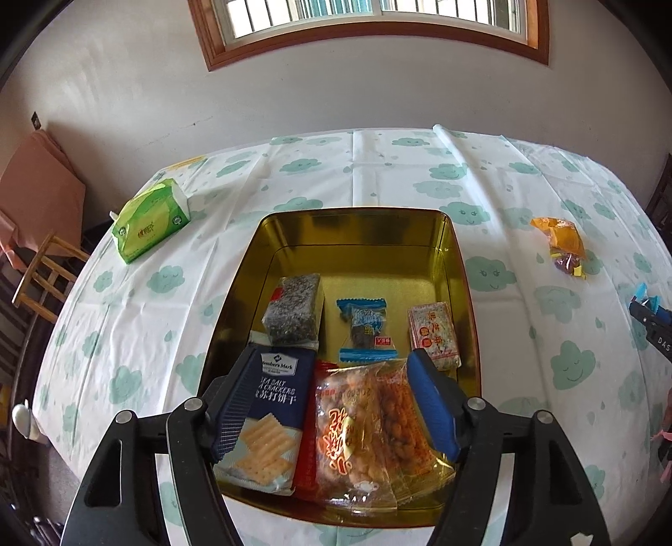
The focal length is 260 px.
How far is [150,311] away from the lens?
0.843 ft

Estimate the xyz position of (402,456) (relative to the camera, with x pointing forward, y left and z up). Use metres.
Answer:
(0.129, -0.041, -0.104)

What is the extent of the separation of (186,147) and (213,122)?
242 millimetres

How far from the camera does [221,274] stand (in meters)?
0.270

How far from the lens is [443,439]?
0.065m

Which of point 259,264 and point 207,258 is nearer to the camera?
point 259,264

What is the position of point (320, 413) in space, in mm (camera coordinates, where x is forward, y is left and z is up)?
(148, 9, -80)

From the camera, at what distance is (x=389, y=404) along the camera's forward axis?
5.99 inches

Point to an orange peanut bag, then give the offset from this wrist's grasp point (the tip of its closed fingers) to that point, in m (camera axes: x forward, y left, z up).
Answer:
(360, 424), offset (0.002, -0.015, -0.045)

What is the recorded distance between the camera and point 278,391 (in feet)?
0.525

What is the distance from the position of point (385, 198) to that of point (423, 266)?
0.380 feet

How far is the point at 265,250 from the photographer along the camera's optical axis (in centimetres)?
24.3

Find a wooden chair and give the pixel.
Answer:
[33, 269]

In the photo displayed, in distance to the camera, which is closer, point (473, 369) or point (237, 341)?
point (473, 369)

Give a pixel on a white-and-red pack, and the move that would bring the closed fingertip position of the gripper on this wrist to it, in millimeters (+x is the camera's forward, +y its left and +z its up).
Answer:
(433, 336), offset (40, -70, -1)

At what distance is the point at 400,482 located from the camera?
0.118 meters

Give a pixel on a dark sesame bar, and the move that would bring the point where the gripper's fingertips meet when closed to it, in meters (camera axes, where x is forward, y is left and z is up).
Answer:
[293, 313], offset (0.045, 0.027, 0.016)

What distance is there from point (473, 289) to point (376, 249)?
104 mm

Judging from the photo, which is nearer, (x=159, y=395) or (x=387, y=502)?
(x=387, y=502)

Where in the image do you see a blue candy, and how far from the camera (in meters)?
(364, 331), 0.182 meters

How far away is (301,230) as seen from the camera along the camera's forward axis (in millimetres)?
250

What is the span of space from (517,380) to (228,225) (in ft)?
1.196

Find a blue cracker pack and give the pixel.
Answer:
(275, 403)
